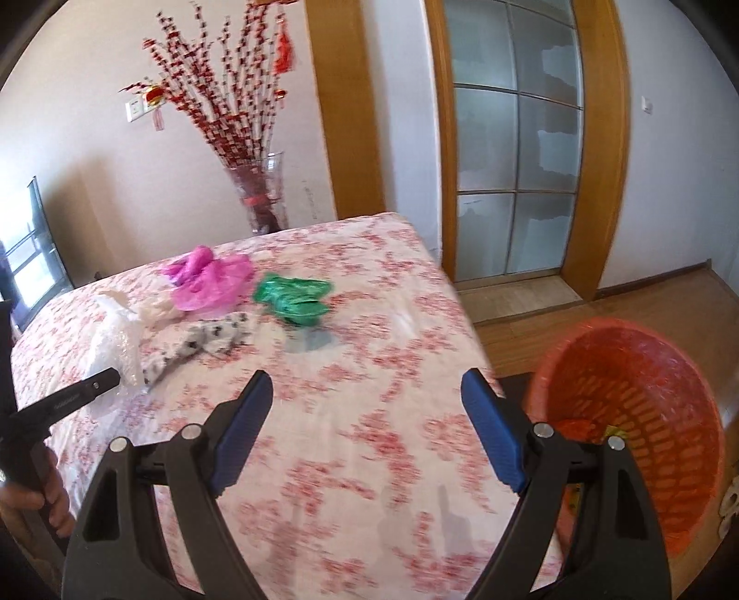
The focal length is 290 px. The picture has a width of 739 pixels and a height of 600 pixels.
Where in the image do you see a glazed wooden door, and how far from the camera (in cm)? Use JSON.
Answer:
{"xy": [517, 153], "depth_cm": 109.7}

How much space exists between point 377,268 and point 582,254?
5.167ft

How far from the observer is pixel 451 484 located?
0.149 metres

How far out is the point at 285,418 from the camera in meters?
0.202

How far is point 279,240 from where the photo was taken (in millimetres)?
481

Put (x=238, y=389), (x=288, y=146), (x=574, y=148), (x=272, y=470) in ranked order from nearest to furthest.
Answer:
(x=272, y=470)
(x=238, y=389)
(x=288, y=146)
(x=574, y=148)

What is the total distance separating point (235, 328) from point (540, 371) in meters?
0.306

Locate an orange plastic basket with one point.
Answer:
[647, 406]

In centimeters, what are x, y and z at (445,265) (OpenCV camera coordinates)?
(29.9, -14.2, 106.7)

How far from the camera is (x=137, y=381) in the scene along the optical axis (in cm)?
20.4

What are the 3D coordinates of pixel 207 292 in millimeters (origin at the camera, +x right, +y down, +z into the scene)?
(-189, -11, 297)

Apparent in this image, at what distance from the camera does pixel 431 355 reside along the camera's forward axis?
24.1cm

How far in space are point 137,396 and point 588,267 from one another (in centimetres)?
188.2

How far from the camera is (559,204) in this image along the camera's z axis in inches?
49.91

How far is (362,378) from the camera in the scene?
0.752 feet

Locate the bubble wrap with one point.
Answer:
(113, 342)

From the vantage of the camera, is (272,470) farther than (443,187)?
No

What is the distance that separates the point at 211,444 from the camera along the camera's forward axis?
0.215 feet

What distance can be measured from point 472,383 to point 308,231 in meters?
0.441

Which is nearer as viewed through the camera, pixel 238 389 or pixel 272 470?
pixel 272 470
